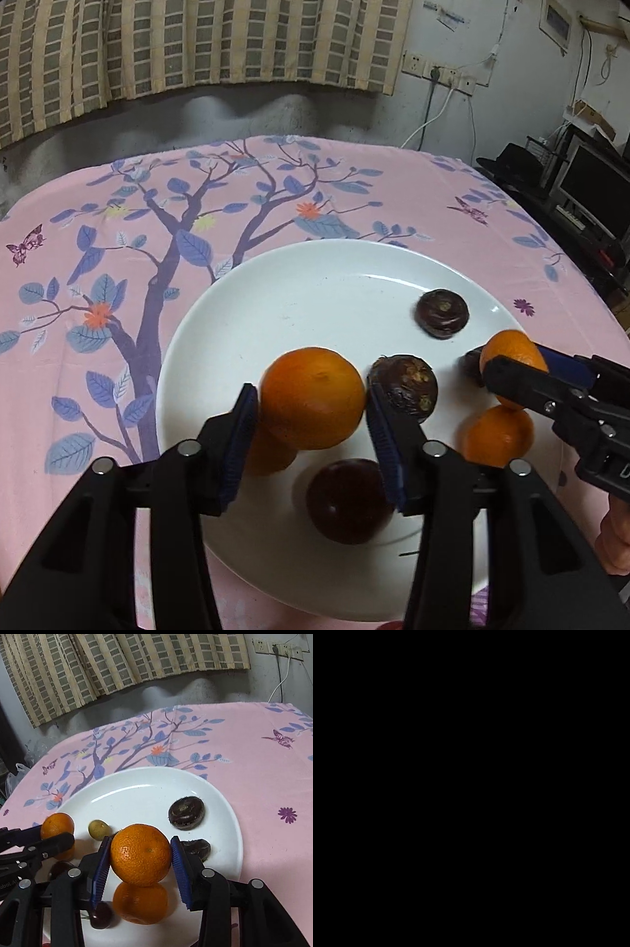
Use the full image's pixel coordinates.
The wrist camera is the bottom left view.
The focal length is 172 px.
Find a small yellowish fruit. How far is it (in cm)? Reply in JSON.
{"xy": [99, 829], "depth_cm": 20.4}
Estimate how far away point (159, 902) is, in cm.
10.7
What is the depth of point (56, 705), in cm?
90.1
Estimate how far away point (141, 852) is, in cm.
10.3
